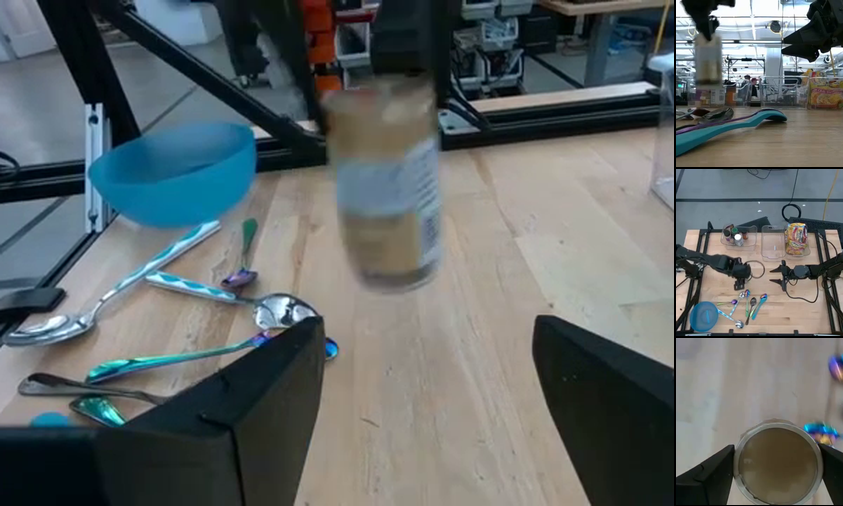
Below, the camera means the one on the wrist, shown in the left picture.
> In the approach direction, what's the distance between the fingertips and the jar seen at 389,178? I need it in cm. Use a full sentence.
The gripper's remaining advance to be level with the jar seen at 389,178 is 13.4 cm.
